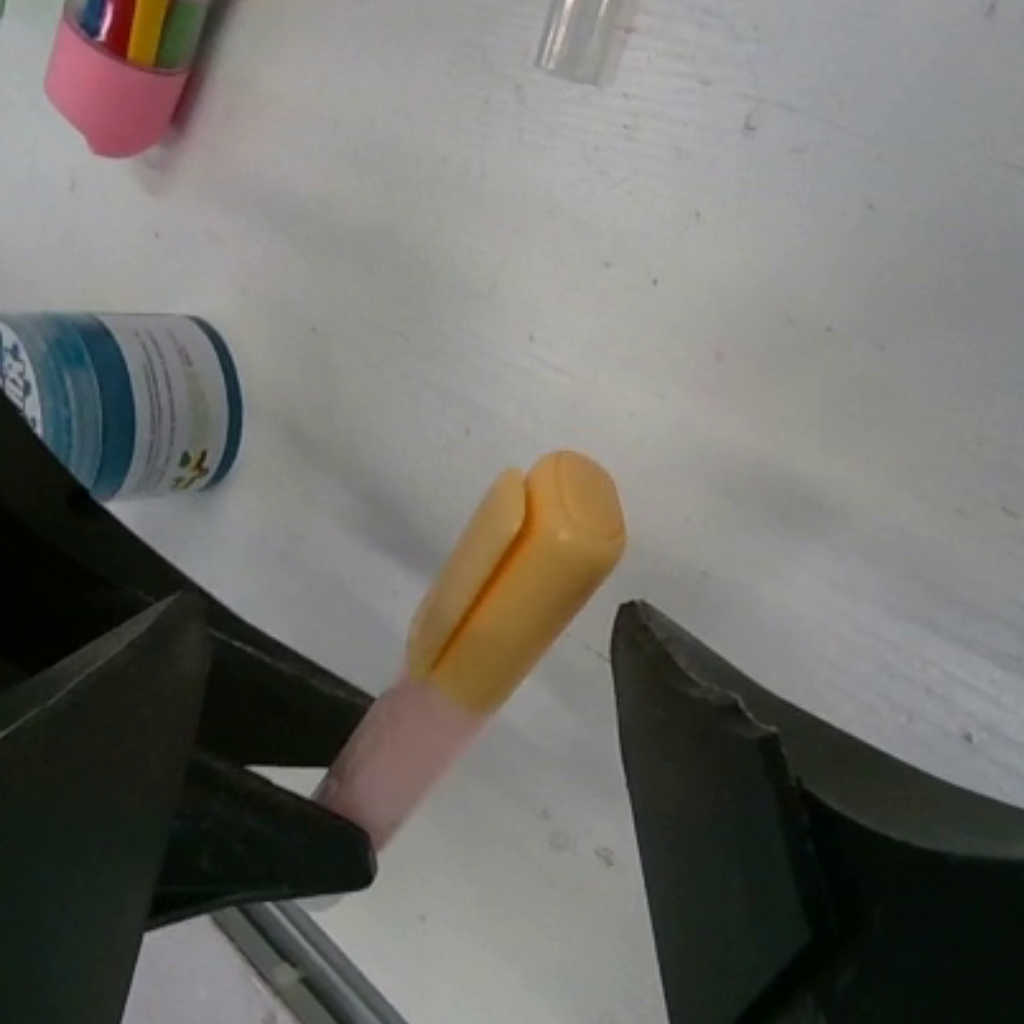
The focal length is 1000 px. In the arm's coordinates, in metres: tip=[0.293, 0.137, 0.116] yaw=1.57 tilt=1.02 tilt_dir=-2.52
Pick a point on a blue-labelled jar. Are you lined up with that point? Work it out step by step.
Blue-labelled jar: pixel (120, 401)
Spot straight below the gripper: (456, 609)
Error right in the picture ≈ -0.185 m
Error up in the picture ≈ 0.030 m
Picture right, in the arm's axes = (cos(yaw), sin(yaw)) = (cos(1.57), sin(1.57)) = (0.001, 1.000)
Picture up, in the arm's axes = (-sin(yaw), cos(yaw)) = (-1.000, 0.001)
Move = error right * picture right + error up * picture up = -0.185 * (0.001, 1.000) + 0.030 * (-1.000, 0.001) = (-0.030, -0.185) m
Goal = tip + move = (0.293, 0.137) + (-0.030, -0.185) = (0.263, -0.048) m
Distance to move = sqrt((-0.030)^2 + (-0.185)^2) = 0.187 m
Lined up (within 0.02 m)? 0.187 >= 0.02, so no
